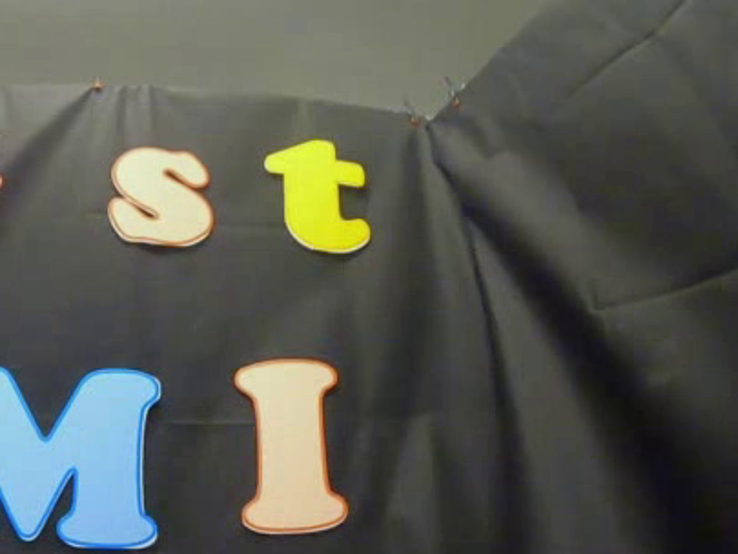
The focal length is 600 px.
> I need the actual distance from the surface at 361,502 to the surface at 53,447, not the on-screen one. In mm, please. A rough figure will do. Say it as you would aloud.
Four hundred eighty-two millimetres.
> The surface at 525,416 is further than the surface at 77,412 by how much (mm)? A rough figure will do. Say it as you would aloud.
One hundred seventy-nine millimetres.
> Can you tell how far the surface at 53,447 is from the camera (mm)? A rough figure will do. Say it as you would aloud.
Seven hundred one millimetres.
